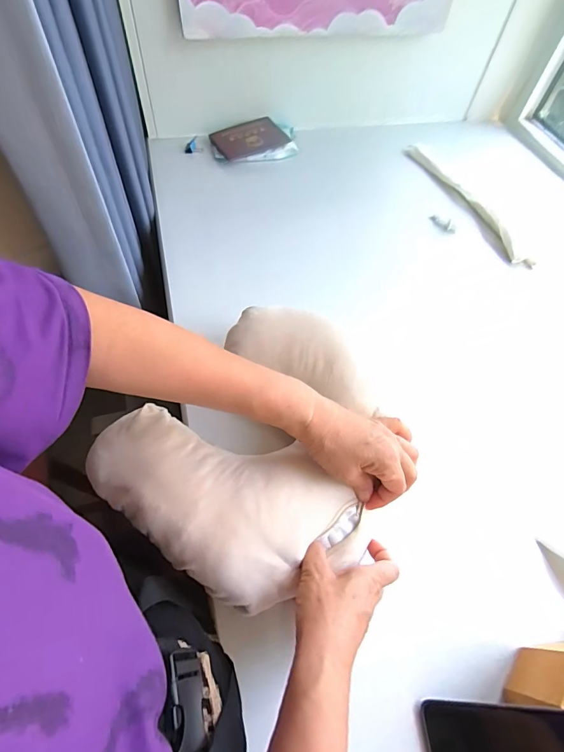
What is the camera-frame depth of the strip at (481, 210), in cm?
77.7
